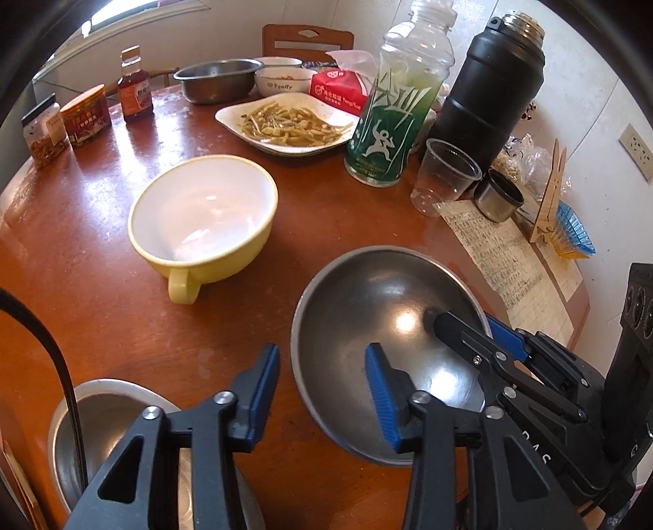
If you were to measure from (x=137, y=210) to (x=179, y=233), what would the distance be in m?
0.04

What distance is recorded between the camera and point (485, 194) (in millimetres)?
271

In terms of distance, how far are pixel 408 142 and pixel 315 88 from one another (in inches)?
7.88

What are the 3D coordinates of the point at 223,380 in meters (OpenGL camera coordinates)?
(-0.066, -0.062, -0.145)

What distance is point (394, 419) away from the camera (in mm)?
69

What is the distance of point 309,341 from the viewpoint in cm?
11.5

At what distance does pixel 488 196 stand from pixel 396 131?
0.17 m

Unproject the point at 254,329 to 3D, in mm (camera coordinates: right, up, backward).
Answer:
(-48, -31, -166)

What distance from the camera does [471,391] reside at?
118 millimetres

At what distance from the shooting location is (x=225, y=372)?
14.8 centimetres

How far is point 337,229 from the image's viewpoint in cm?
22.3

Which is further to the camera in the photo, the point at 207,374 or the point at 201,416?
the point at 207,374

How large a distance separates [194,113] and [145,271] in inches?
12.37

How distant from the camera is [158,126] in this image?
27.6 centimetres

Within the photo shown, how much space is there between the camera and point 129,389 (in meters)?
0.09

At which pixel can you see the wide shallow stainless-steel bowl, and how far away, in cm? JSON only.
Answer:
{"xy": [367, 294], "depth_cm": 14.3}

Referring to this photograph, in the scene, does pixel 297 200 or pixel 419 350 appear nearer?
pixel 419 350

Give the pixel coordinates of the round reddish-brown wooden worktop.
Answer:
(102, 306)

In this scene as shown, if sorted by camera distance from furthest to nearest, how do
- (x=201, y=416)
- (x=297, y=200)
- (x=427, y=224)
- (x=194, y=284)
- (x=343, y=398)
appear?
(x=427, y=224) → (x=297, y=200) → (x=194, y=284) → (x=343, y=398) → (x=201, y=416)

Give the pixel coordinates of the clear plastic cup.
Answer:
(445, 175)
